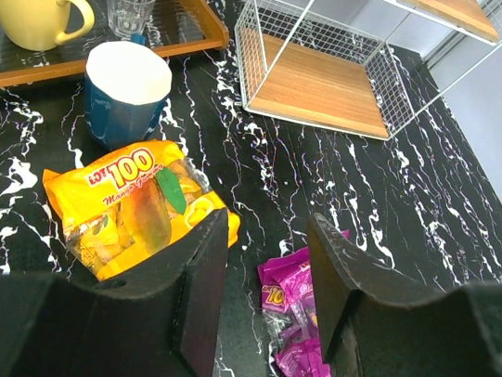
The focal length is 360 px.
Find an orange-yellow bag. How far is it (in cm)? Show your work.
Pixel: (130, 204)
Endpoints: (63, 230), (190, 167)
Apparent size = √((190 - 63)² + (230 - 167)²) = 142 px
Physical size ≈ 13.3 cm
Distance = focal length × physical size / apparent size = 360 × 13.3 / 142 = 33.7 cm
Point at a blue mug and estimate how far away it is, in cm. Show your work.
Pixel: (128, 79)
Endpoints: (128, 42), (128, 144)
Apparent size = 144 - 42 = 102 px
Physical size ≈ 10.9 cm
Distance = focal length × physical size / apparent size = 360 × 10.9 / 102 = 38.5 cm
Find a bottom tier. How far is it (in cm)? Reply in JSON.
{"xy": [315, 88], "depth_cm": 66.1}
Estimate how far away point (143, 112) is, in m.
0.366
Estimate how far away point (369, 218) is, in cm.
57.5
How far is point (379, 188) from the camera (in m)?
0.621
